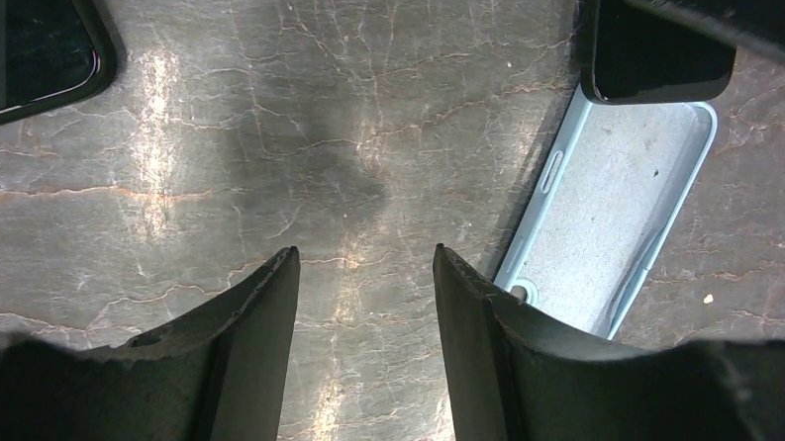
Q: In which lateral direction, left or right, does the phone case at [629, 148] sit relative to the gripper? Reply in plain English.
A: Horizontally, the phone case at [629, 148] is offset from the gripper to the right.
